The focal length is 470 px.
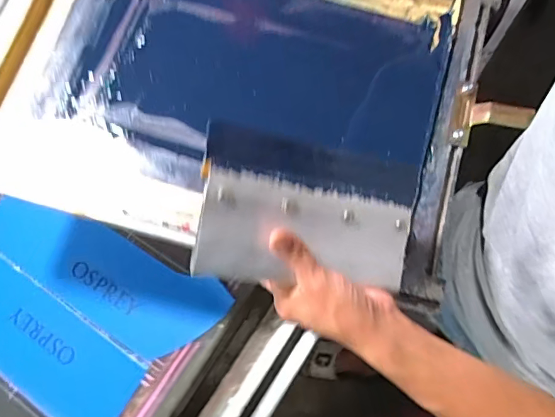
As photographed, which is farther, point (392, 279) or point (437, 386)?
point (392, 279)

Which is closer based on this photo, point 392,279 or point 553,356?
point 392,279

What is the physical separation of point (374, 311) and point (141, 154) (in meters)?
0.330

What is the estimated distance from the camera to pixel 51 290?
0.727 meters

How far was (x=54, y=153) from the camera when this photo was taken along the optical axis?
56.7 centimetres

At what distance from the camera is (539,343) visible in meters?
0.480

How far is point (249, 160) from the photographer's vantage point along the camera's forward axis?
39.3 cm

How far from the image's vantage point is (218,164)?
38.6cm

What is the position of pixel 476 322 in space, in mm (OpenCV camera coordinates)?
(271, 154, 627)

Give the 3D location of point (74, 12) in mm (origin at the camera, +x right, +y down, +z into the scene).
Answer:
(-255, -246, 613)

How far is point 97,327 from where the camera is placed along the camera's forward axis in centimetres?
69.8

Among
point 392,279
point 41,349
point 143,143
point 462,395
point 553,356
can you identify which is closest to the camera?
point 462,395

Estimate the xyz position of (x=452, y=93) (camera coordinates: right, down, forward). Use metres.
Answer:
(0.205, -0.135, 0.550)

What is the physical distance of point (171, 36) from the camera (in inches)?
23.70

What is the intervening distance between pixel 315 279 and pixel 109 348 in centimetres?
42.7

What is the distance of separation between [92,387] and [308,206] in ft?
1.532

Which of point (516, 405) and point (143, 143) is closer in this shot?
point (516, 405)

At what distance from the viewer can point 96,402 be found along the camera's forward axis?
2.191 ft

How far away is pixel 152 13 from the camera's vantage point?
61.6cm

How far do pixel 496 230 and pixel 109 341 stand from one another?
540 millimetres

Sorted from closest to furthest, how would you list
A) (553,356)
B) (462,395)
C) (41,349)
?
(462,395), (553,356), (41,349)

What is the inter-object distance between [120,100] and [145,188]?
12.4cm

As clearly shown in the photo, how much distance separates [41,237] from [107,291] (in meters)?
0.144
